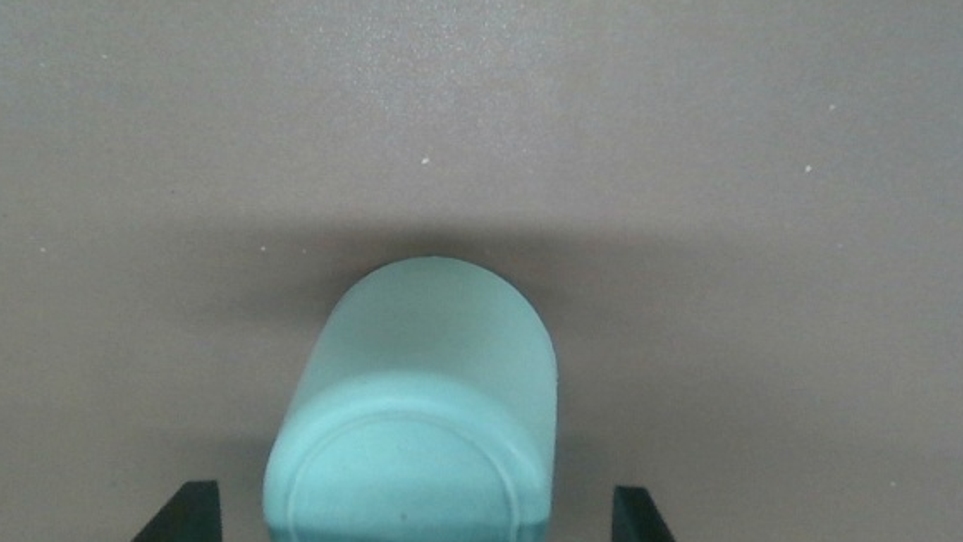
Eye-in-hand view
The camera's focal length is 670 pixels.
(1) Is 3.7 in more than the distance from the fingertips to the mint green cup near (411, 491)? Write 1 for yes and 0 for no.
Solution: 1
